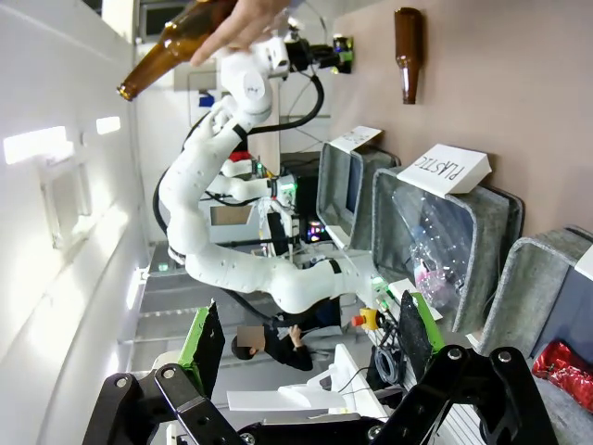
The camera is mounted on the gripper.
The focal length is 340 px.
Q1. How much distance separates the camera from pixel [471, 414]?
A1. Approximately 0.693 m.

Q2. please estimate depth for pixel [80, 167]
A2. Approximately 2.862 m.

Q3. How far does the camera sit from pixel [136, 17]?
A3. Approximately 4.769 m.

